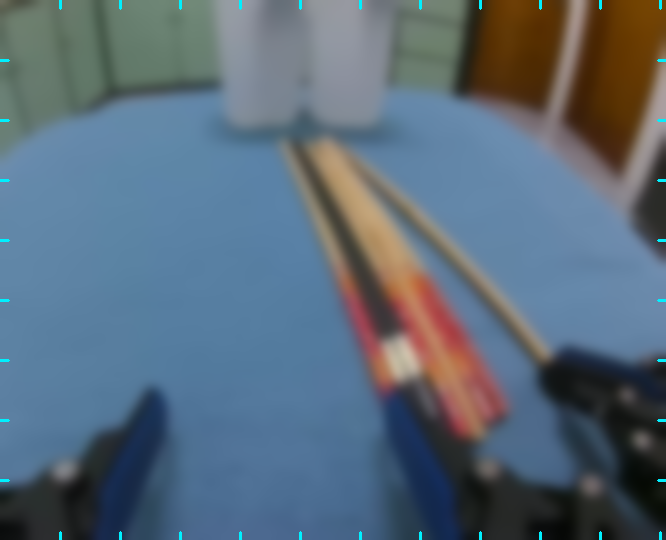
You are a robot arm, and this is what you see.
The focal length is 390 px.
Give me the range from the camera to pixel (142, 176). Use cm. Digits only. 24.3
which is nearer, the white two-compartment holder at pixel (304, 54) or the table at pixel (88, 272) table
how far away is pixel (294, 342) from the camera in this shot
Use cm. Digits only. 15.5
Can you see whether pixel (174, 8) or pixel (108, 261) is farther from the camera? pixel (174, 8)
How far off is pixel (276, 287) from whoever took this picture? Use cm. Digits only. 17.7
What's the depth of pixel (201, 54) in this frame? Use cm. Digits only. 180.7
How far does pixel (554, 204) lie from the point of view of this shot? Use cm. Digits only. 27.8
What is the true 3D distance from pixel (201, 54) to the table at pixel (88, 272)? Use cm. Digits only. 211.9
